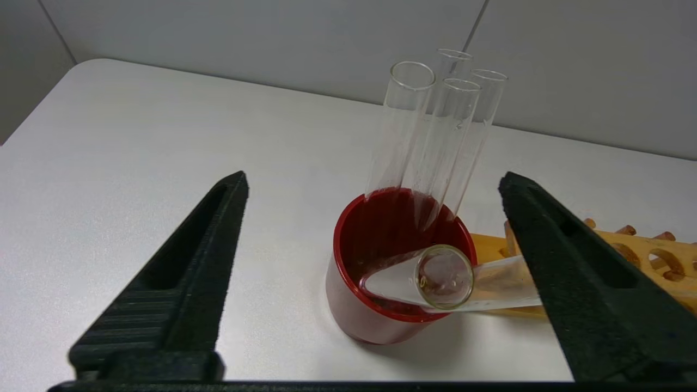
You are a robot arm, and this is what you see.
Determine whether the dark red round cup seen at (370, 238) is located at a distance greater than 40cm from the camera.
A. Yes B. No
B
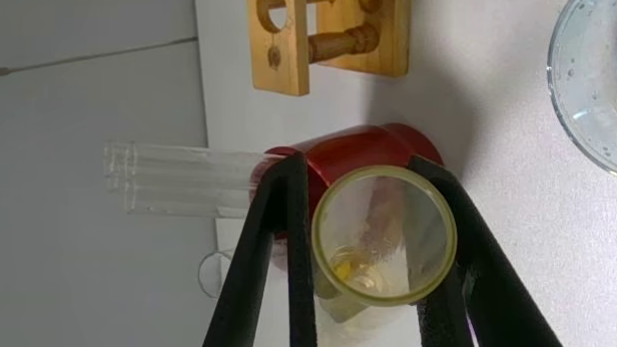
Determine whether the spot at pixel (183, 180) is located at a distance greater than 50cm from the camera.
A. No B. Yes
A
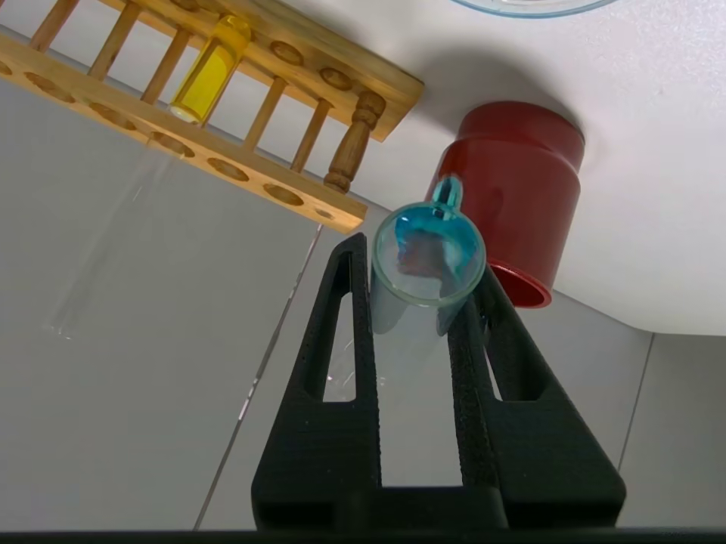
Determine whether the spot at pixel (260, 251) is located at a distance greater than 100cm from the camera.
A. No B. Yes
A
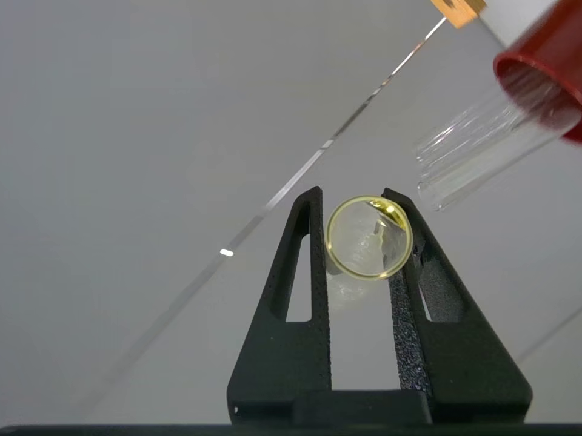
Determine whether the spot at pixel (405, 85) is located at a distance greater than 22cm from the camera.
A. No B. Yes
B
